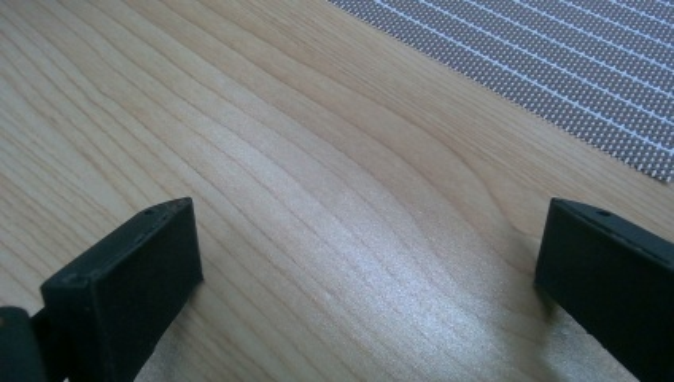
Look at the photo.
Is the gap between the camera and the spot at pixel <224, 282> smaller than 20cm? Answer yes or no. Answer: yes
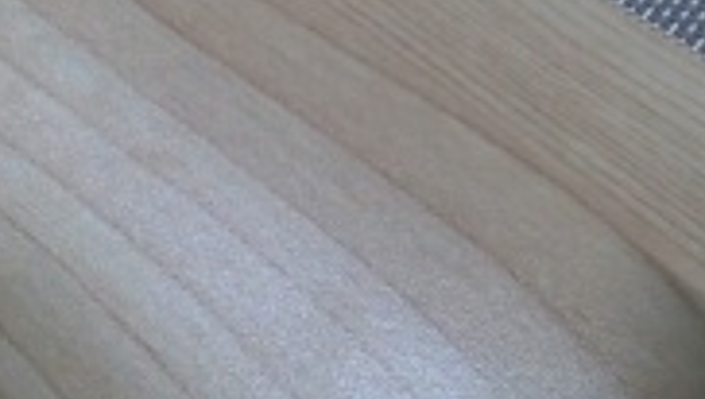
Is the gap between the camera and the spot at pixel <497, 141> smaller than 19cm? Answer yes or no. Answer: yes
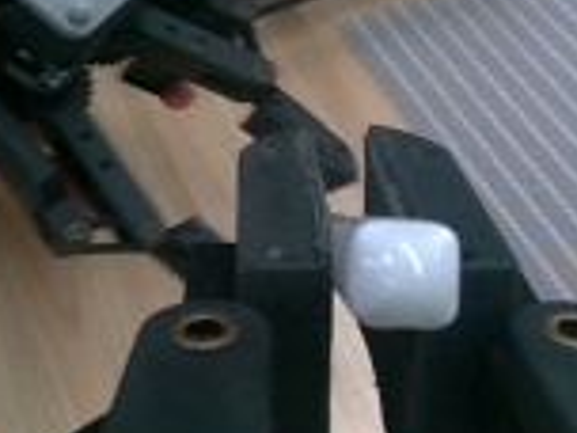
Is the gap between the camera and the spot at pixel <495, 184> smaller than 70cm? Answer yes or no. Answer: yes
